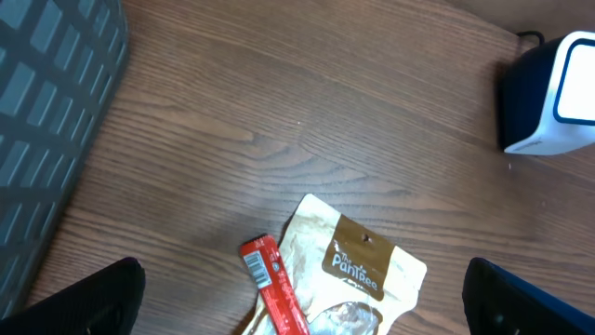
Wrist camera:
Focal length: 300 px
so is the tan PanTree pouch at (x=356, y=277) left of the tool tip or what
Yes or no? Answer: no
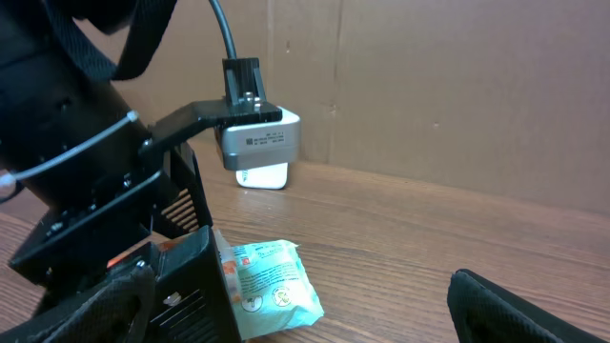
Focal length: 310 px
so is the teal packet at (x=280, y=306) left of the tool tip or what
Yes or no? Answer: yes
